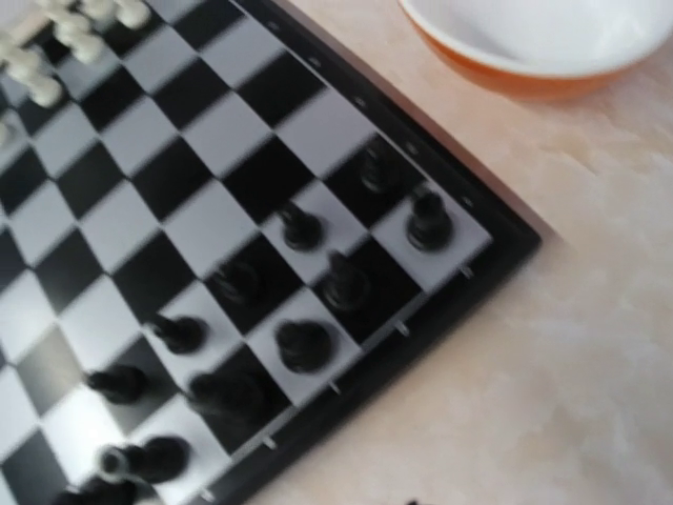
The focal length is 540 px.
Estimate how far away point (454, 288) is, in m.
0.193
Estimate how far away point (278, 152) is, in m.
0.224
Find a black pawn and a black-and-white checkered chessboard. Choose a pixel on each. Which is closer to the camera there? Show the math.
Black pawn: pixel (122, 383), depth: about 20.1 cm
Black-and-white checkered chessboard: pixel (155, 178), depth: about 23.2 cm
Compare the depths: 20.1 < 23.2
Answer: black pawn
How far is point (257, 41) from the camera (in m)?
0.246
